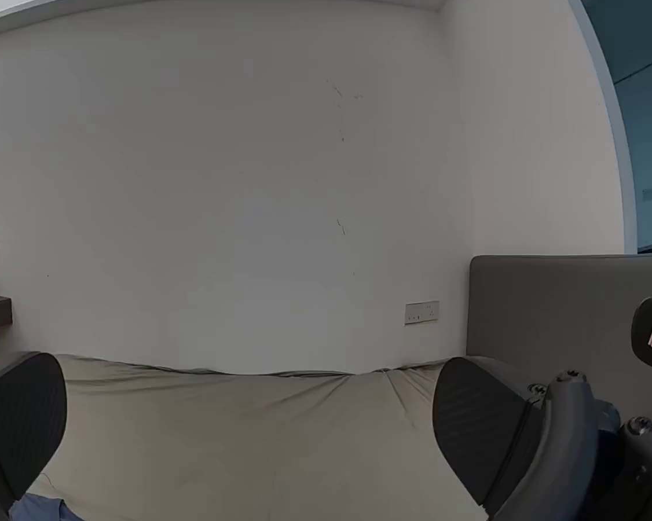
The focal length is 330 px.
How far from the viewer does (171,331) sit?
1308 mm

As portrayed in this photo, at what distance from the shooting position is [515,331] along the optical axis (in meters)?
1.211

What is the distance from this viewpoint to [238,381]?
1303 mm

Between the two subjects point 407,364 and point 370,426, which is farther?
point 407,364

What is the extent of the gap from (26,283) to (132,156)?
0.851 m

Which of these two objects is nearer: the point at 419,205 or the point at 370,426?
the point at 370,426

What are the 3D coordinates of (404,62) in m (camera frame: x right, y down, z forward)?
(0.448, -0.977, 1.459)

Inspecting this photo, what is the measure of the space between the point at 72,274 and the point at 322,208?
1.185 meters

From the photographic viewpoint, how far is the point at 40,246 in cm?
114.5

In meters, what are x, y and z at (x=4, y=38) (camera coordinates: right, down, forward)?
(-1.868, -1.265, 0.953)

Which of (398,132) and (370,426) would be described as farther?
(398,132)

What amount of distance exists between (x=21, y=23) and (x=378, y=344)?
104.80 inches

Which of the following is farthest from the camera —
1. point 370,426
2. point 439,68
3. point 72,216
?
point 439,68

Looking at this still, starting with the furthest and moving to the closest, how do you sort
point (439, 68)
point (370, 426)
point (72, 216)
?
point (439, 68), point (72, 216), point (370, 426)

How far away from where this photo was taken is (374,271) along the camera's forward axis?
1.470m

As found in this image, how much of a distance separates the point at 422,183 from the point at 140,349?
149.6 centimetres

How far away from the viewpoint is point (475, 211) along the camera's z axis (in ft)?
5.088

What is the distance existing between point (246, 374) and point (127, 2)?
6.495 ft

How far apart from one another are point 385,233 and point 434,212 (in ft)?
0.886

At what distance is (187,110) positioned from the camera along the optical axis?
1.258m

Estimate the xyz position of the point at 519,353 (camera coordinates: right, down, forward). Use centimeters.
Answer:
(77.7, 39.1, 117.5)

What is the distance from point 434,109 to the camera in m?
1.499

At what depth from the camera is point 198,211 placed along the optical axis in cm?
129.8
